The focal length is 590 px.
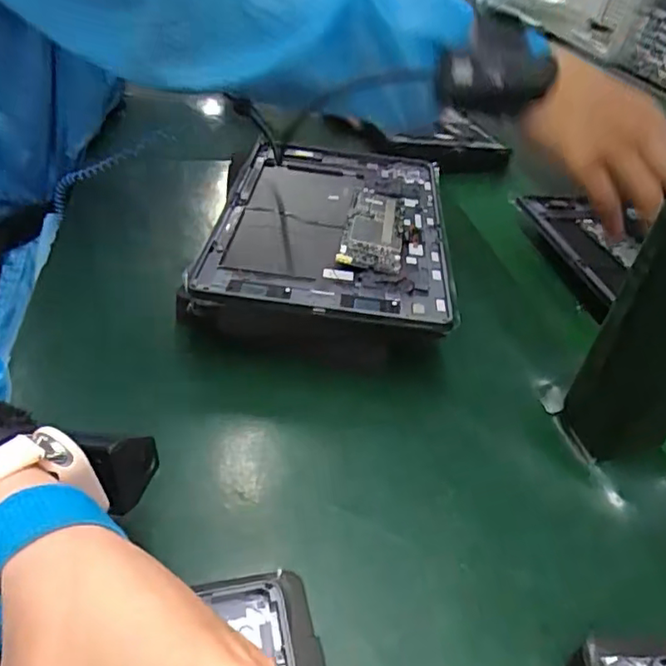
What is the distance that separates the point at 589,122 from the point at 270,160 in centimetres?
26.5

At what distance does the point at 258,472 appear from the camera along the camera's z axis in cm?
32.9

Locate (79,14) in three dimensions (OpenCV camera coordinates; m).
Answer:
(-0.178, -0.223, 0.406)

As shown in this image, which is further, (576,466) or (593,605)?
(576,466)

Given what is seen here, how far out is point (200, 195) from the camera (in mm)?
572

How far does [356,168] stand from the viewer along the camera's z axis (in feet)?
1.740

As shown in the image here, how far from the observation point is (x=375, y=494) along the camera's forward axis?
32.1 cm

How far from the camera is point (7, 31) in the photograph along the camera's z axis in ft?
1.509

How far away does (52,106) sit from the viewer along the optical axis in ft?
1.713

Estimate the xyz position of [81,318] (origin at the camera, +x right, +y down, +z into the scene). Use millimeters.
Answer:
(-192, -12, 448)

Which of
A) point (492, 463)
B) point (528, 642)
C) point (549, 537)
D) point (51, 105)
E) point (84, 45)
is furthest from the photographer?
point (51, 105)

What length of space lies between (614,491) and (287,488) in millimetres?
186

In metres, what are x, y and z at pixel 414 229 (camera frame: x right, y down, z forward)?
(0.063, -0.080, 0.454)

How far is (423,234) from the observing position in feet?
1.473

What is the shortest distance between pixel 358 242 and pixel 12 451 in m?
0.273

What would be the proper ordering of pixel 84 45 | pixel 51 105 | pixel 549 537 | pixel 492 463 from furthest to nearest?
pixel 51 105 → pixel 84 45 → pixel 492 463 → pixel 549 537

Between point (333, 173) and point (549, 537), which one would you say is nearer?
point (549, 537)

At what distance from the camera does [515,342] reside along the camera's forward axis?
422 mm

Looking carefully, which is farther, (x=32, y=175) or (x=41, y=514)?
(x=32, y=175)

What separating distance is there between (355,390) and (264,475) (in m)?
0.079

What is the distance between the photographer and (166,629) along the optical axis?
0.514 feet

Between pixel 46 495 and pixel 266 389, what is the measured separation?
0.189 metres

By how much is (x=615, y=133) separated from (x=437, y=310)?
0.171 meters
